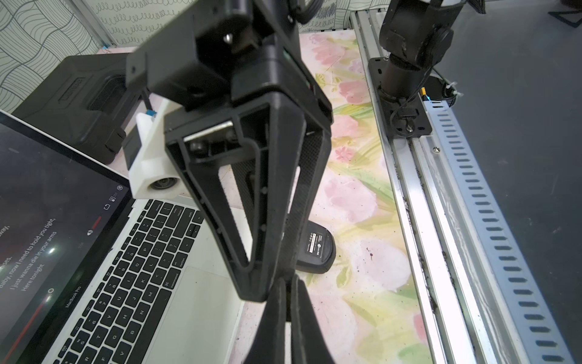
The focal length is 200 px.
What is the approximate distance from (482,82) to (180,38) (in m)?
0.525

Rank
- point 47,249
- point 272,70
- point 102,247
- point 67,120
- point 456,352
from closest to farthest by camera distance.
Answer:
point 272,70 → point 456,352 → point 47,249 → point 102,247 → point 67,120

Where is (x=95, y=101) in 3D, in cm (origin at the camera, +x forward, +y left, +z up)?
(37.0, 34.9, 12.8)

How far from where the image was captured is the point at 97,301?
25.5cm

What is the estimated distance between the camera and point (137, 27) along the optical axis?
602mm

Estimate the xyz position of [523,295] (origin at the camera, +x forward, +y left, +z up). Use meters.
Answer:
(0.227, -0.264, -0.124)

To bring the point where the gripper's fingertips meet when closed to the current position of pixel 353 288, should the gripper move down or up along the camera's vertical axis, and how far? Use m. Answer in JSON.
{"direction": "down", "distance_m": 0.076}

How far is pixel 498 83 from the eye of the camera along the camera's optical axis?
1.239 ft

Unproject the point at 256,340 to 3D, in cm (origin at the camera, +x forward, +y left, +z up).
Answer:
(6.5, 1.0, -4.9)

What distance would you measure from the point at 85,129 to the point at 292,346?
436mm

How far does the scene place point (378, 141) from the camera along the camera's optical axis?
0.348 metres

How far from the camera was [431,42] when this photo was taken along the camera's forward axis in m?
0.262

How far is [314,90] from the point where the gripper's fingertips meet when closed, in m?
0.091

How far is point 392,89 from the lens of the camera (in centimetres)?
35.3

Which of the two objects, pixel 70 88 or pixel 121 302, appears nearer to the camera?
pixel 121 302

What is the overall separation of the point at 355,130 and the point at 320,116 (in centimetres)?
28.6

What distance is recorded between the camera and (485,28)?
17.98 inches

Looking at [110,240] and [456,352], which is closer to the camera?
[456,352]

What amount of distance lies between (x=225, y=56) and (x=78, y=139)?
0.389 meters

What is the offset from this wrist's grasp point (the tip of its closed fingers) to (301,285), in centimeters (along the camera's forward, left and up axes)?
(-0.5, -0.6, 0.6)

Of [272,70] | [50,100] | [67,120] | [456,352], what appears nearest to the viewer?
[272,70]

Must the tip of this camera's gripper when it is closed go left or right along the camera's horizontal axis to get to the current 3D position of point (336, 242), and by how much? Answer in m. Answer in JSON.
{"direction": "right", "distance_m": 0.065}

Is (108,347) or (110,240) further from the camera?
(110,240)

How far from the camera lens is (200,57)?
6.6 centimetres

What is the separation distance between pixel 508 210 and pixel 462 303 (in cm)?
13.8

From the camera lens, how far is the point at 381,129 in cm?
35.8

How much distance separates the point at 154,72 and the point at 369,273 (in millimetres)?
277
